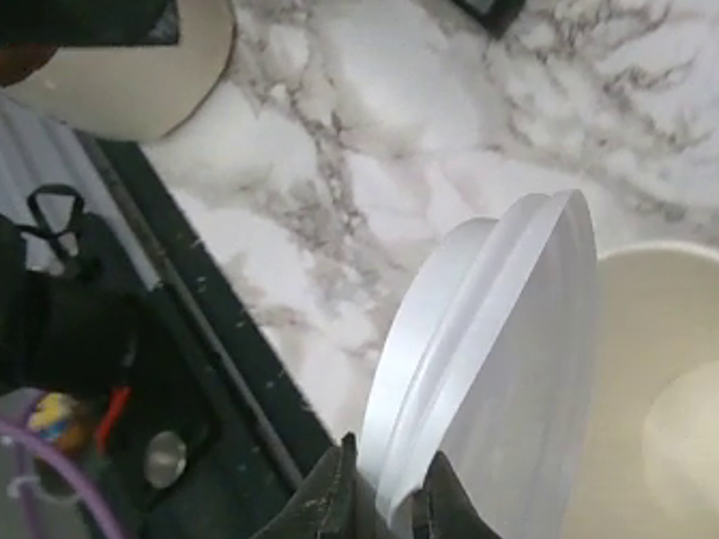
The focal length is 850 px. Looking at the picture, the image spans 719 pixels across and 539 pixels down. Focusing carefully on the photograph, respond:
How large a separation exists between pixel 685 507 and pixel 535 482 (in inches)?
4.84

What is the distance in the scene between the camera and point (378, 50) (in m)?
0.43

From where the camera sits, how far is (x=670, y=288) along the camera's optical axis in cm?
22.6

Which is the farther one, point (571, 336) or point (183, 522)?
point (183, 522)

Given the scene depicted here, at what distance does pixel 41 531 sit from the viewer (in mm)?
504

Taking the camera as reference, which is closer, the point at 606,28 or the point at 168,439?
the point at 606,28

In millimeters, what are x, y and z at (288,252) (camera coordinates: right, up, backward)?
(-35, 8, -437)

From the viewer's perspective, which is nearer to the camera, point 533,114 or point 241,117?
point 533,114

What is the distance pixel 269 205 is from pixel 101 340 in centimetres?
11.5

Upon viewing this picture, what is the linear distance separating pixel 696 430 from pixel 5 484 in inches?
17.58

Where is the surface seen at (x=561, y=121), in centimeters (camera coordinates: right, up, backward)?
(8.4, 6.1, -35.4)

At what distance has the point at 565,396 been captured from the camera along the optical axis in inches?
6.41

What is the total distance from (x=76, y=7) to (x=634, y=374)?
0.19 meters

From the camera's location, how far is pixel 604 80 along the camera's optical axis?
1.133ft

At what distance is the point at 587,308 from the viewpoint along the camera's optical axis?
0.16 m

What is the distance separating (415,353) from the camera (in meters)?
0.14

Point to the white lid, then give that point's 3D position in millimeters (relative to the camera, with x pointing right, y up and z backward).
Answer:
[483,363], at (20, -15, -132)

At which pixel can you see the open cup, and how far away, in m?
(711,415), 0.254 m

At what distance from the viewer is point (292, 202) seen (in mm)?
445
